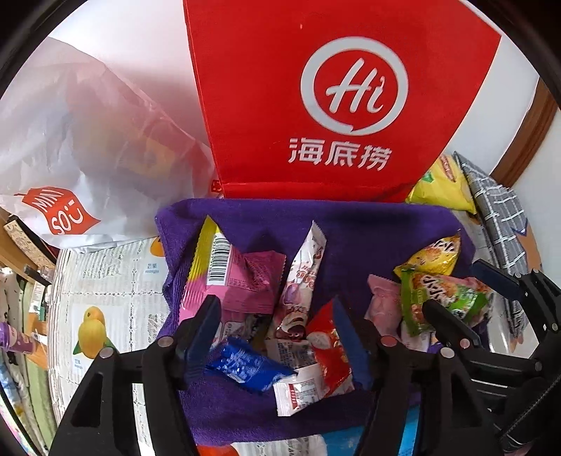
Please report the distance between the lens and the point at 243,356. ~13.4 cm
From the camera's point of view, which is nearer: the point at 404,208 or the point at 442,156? the point at 404,208
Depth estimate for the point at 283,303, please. ~16.8 cm
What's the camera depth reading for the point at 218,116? ~13.5 cm
